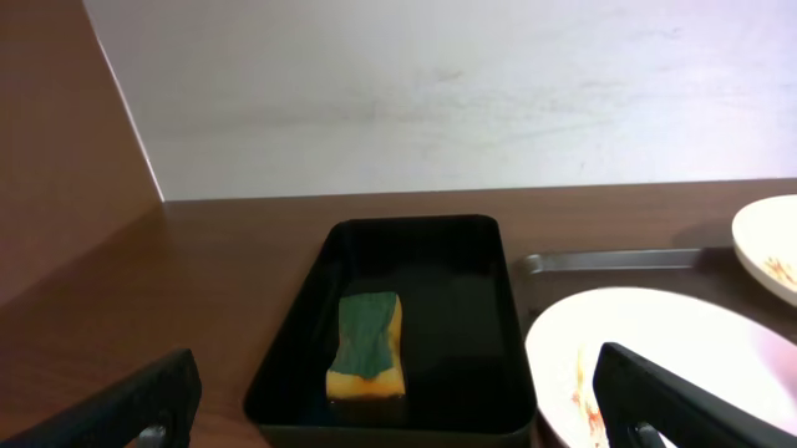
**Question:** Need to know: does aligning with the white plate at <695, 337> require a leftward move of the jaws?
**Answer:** No.

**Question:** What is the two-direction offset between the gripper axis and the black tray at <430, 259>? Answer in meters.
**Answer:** 0.034 m right, 0.166 m down.

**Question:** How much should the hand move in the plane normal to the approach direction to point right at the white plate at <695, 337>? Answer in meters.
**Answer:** 0.229 m right, 0.143 m down.

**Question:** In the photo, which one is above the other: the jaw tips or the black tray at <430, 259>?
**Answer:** The black tray at <430, 259>.

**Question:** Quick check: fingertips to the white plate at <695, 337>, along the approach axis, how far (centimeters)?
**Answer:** 17.0 cm.

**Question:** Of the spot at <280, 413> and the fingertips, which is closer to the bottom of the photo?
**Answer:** The spot at <280, 413>.

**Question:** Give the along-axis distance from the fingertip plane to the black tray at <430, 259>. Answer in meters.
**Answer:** 0.325 m.

